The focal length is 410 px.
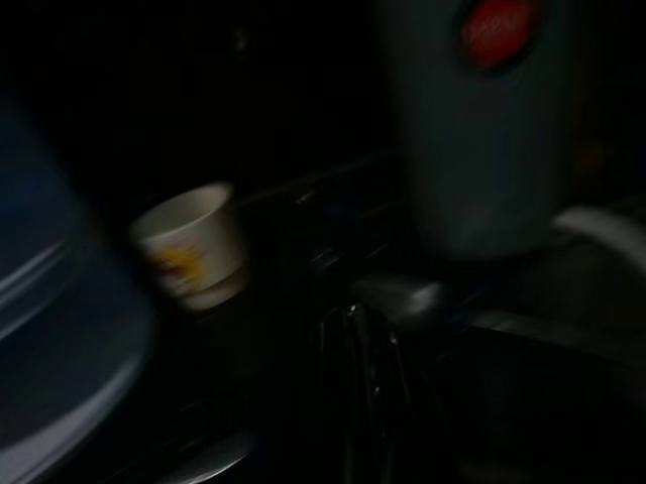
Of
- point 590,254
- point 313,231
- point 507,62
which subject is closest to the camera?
point 507,62

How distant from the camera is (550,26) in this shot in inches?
8.58

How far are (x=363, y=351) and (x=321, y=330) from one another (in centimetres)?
1.3

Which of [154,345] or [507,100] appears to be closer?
[507,100]

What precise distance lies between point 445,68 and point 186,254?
227mm

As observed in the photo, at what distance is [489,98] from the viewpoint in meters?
0.24

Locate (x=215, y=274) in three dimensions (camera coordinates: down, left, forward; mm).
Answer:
(28, 86, 333)

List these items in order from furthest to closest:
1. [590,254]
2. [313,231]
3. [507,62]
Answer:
1. [313,231]
2. [590,254]
3. [507,62]

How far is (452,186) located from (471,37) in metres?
0.10

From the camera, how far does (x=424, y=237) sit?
0.33 m

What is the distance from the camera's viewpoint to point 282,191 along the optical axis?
41.2 centimetres

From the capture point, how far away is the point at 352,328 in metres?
0.09

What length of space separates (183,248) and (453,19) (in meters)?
0.24

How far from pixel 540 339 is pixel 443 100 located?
155 mm

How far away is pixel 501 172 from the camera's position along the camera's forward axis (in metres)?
0.27

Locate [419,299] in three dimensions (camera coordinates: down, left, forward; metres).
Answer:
(0.039, -0.066, 0.266)

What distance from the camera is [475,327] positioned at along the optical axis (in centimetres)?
25.1

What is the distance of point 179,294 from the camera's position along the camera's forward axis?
0.34m

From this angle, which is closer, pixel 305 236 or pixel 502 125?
pixel 502 125

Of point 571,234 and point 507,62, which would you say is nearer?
point 507,62

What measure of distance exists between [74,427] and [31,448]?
0.93 inches

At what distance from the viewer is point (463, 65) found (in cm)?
23.2

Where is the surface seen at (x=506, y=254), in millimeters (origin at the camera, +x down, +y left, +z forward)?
(10, -139, 298)
